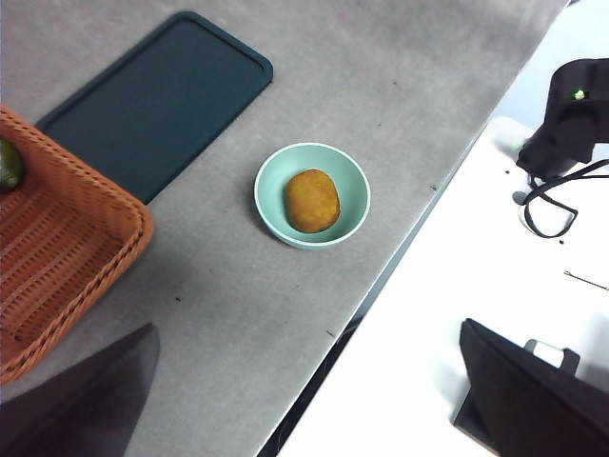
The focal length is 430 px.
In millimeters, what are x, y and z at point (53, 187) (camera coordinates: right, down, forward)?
(-267, -43, 450)

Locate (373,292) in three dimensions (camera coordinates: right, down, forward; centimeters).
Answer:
(6.6, 6.9, 46.3)

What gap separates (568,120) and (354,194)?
0.756 feet

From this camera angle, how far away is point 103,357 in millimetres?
100

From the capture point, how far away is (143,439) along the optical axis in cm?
38.5

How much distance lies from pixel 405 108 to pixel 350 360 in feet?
1.08

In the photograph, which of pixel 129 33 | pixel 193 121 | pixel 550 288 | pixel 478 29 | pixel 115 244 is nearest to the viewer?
pixel 115 244

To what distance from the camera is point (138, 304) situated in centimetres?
43.2

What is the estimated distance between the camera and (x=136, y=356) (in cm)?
10.7

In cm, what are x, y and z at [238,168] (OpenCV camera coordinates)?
(-8.6, -7.2, 50.8)

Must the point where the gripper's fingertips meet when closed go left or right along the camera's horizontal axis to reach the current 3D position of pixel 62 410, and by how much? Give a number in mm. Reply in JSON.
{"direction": "left", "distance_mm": 48}

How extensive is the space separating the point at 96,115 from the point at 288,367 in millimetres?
365

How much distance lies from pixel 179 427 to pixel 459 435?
0.26m

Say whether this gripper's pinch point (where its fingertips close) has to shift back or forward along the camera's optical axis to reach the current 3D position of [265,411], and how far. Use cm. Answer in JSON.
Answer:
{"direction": "forward", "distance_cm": 28.1}

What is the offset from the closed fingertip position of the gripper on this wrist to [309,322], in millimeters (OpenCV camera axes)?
(-3, 66, 319)

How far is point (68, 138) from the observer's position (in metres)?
0.49

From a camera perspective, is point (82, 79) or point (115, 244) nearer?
point (115, 244)

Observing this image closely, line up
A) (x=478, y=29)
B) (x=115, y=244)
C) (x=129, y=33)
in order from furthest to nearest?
(x=478, y=29)
(x=129, y=33)
(x=115, y=244)

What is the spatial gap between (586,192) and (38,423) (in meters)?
0.60

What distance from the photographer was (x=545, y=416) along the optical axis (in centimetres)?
8.4

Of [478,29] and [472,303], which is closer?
[472,303]

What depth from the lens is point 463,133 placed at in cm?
55.9

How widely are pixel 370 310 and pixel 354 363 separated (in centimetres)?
5.7

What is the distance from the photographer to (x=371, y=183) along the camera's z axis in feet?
1.70

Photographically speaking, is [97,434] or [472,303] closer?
[97,434]

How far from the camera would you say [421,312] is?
459 mm

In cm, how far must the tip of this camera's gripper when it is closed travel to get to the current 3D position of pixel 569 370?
29.6
